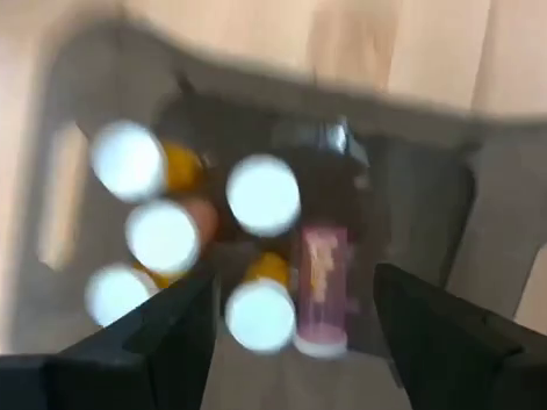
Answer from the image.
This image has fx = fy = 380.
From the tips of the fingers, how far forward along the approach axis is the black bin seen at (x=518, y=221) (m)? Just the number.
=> 0.090
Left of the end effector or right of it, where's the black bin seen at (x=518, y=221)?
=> right
